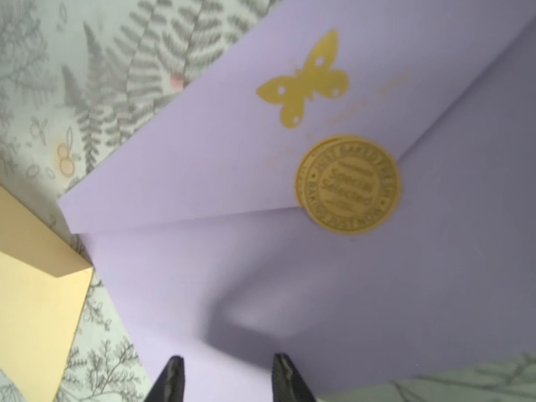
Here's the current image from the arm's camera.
Input: At what distance from the camera does the gold seal at (349, 177) appear?
Output: 77 mm.
Input: displacement to the lilac envelope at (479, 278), fingertip origin, gripper axes
Output: The move is 65 mm to the right, 43 mm up and 6 mm back.
Input: How far do the fingertips need to slide left or right to match up with the gold seal at (349, 177)?
Output: 34 mm to the right, approximately.
